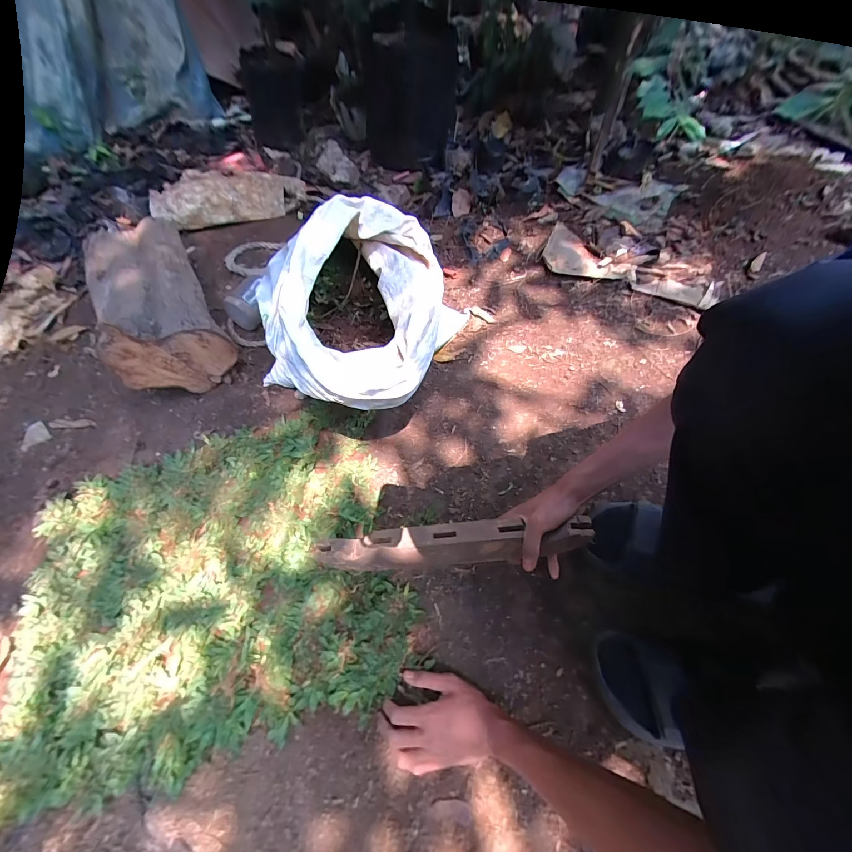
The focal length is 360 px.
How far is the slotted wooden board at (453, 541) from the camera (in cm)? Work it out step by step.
Edge pixels: (314, 556), (593, 533)
Actual size ≈ 38.7 cm
Size in the image = √((593 − 314)² + (556 − 533)²) = 280 px
Depth = focal length × actual size ÷ size in the image = 360 × 38.7 ÷ 280 = 49.8 cm
